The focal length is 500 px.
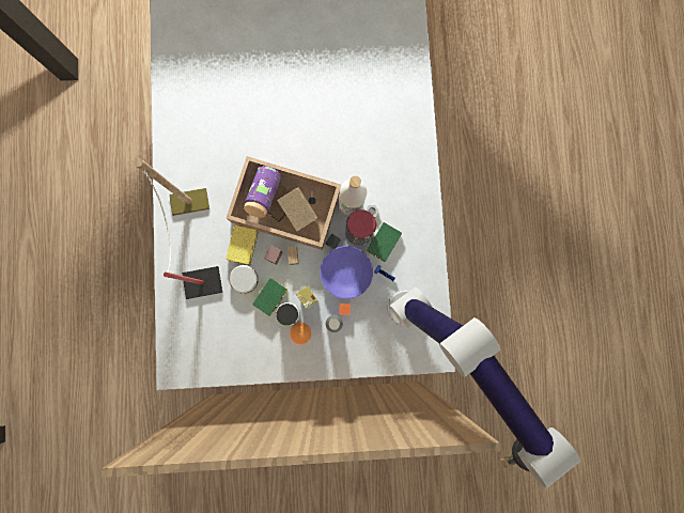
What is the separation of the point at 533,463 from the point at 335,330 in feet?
2.001

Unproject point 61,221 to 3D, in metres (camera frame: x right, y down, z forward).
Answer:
(-1.266, -0.157, 2.267)

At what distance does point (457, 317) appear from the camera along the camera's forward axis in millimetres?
2255

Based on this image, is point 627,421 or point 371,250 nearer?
point 371,250

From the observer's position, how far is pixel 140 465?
3.839 ft

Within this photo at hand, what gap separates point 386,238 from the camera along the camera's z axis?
5.088 feet

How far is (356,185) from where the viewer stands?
1.287m

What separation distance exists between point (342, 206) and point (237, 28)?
0.711m

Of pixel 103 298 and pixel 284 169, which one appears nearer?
pixel 284 169

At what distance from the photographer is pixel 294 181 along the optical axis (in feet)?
5.216

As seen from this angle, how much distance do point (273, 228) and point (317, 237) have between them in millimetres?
144

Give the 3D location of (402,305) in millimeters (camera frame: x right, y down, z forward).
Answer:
(167, 134, 1388)

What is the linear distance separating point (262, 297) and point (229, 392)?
871mm

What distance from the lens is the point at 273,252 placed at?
1.508 m

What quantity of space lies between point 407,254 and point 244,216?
20.73 inches

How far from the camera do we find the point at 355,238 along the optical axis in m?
1.449

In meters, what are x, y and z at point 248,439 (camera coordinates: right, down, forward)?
(-0.252, 0.494, 1.354)

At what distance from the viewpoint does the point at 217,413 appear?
69.34 inches

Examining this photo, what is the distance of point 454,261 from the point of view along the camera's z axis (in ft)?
7.488

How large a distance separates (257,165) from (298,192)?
17.5 cm

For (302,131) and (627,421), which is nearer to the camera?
(302,131)
